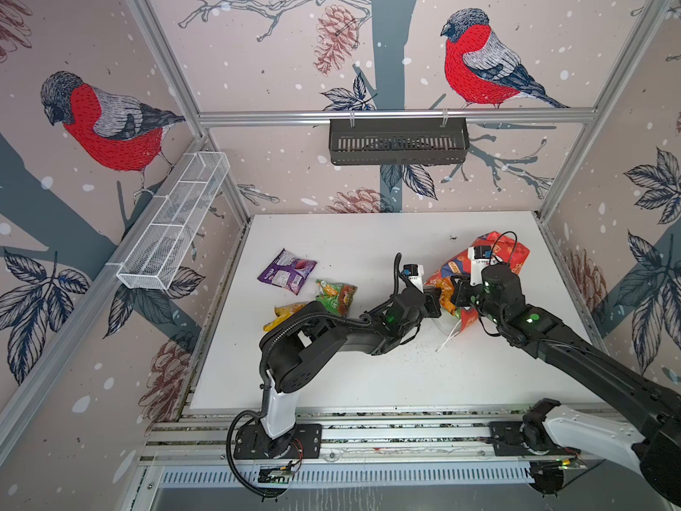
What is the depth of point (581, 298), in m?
1.041
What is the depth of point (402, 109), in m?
0.954
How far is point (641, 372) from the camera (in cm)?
80.4
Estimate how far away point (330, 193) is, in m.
1.199
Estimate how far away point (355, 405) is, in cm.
80.7
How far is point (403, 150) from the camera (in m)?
1.065
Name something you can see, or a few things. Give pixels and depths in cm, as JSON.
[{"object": "purple snack packet", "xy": [286, 271], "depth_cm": 101.5}, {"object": "aluminium mounting rail", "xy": [423, 435], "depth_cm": 75.9}, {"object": "white wire mesh shelf", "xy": [156, 255], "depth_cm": 72.0}]
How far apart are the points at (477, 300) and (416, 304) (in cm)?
13.3
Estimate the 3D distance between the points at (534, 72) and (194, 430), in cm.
130.4
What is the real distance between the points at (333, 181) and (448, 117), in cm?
45.8
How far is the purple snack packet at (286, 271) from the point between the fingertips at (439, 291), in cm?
49.0
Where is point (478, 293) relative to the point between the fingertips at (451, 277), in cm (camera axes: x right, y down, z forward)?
3.0, 2.1, -12.6
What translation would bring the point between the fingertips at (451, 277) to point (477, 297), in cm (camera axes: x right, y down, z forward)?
2.6, 3.0, -13.0
